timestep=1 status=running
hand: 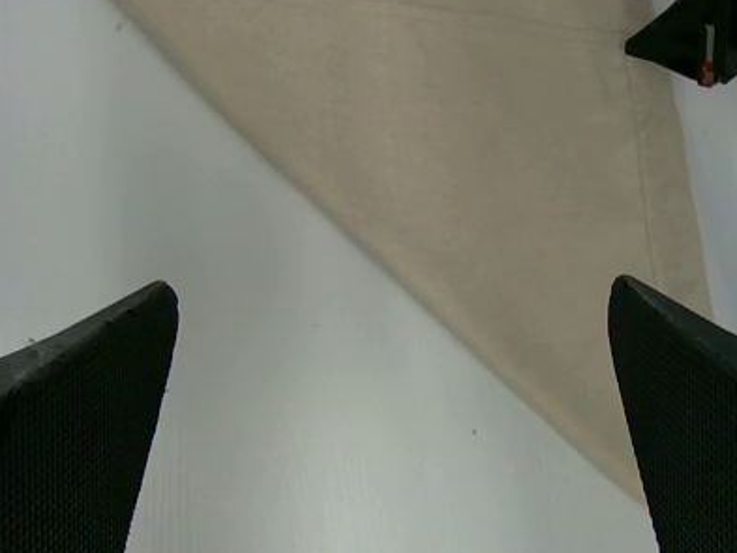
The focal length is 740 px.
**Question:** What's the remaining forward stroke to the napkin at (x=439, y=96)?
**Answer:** About 0.327m along the axis.

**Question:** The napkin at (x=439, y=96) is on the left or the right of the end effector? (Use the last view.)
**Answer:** Looks like right.

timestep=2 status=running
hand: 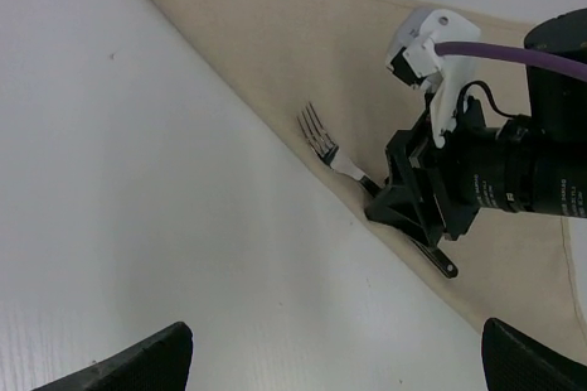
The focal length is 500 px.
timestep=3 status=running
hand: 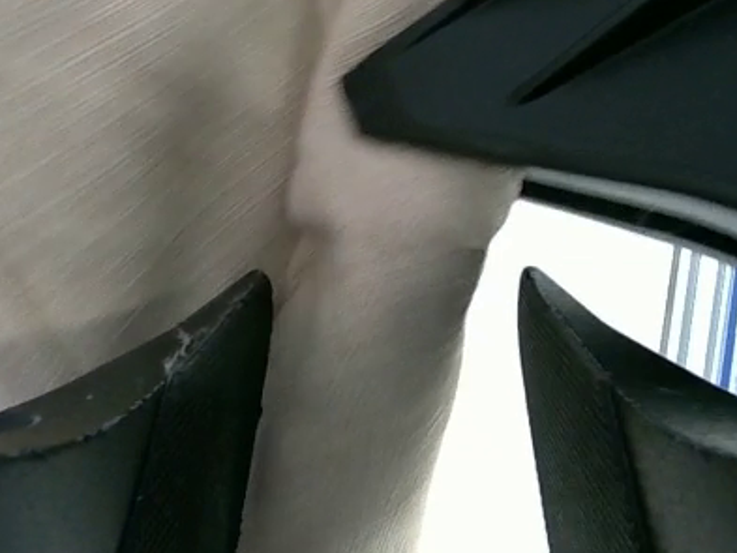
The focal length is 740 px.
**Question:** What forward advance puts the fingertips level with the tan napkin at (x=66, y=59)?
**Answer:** I'd say 0.012m.

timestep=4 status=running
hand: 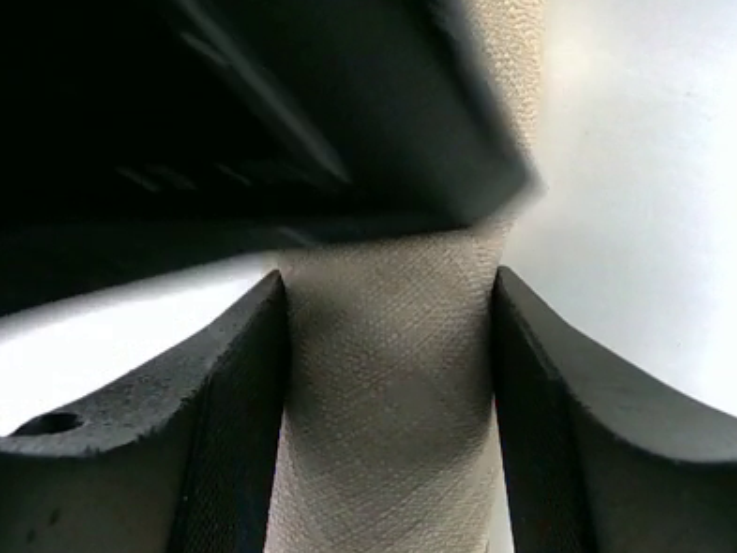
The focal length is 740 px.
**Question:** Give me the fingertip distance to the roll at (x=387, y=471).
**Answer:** Something like 0.036m.

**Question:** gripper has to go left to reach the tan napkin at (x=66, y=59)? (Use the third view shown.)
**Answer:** yes

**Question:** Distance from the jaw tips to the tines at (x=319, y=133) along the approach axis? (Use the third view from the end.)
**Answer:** 0.286m in the pointing direction.

